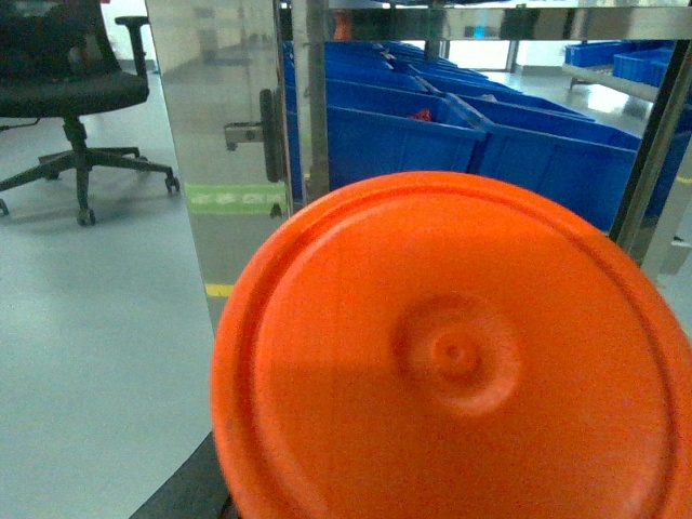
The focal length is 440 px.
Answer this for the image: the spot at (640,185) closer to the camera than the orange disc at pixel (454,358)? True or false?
False.
